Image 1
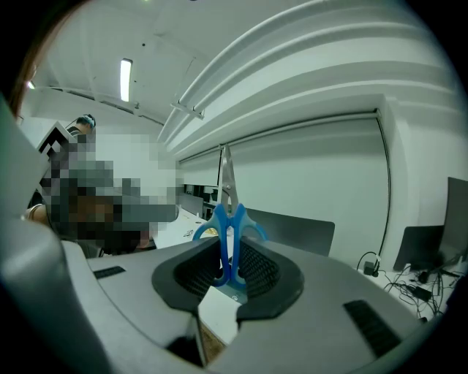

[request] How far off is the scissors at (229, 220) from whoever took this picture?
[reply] 0.109 m
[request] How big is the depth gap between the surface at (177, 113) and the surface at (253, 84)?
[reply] 0.299 m
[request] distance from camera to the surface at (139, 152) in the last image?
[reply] 2.542 m
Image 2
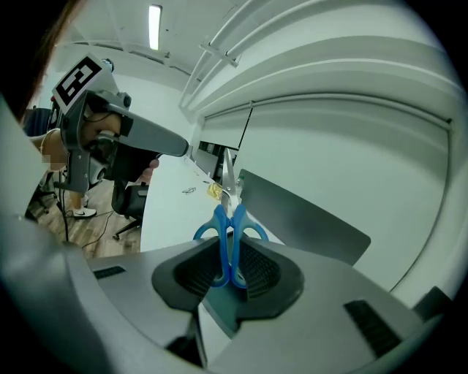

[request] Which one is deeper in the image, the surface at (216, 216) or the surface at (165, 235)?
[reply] The surface at (165, 235)
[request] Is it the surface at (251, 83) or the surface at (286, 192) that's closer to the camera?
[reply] The surface at (286, 192)
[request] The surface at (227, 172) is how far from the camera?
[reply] 0.132 m
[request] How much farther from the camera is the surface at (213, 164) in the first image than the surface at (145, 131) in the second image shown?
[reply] 1.623 m
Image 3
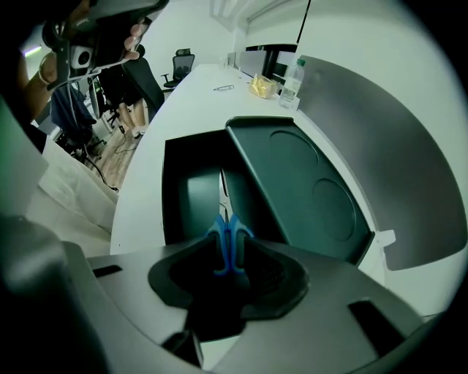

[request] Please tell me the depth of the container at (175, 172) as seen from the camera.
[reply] 0.181 m
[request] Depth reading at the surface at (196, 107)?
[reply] 0.330 m
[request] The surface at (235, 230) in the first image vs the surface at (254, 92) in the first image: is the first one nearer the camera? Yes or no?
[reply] Yes
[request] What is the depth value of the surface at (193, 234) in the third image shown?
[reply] 0.142 m
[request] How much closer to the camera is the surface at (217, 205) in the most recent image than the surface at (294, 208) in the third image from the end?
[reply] 0.673 m
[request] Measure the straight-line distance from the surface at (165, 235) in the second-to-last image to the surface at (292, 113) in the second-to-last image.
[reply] 1.188 m
